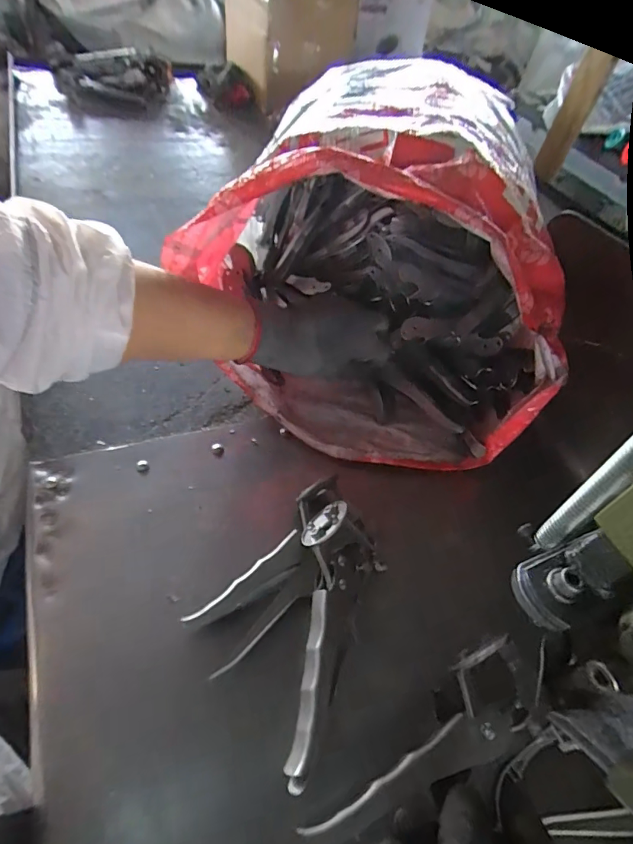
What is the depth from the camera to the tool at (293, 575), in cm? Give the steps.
Edge pixels: (182, 616), (303, 791)
True size parallel to the image plane ≈ 15.2 cm
Apparent size = √((303 - 182)² + (791 - 616)²) = 213 px
Focal length ≈ 460 px
Depth = focal length · true size / apparent size = 460 · 15.2 / 213 = 32.8 cm
